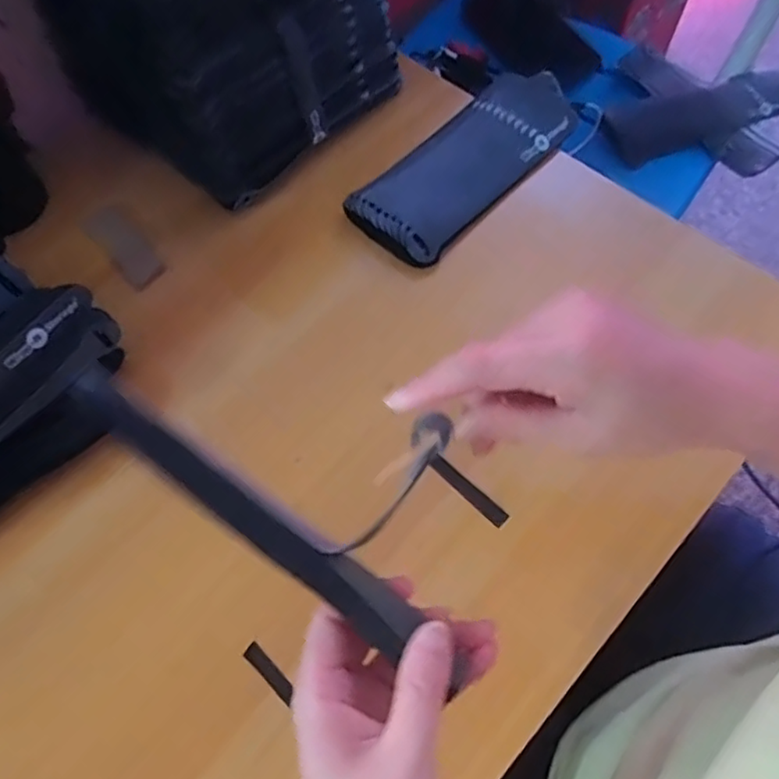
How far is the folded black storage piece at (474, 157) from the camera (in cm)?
50.1
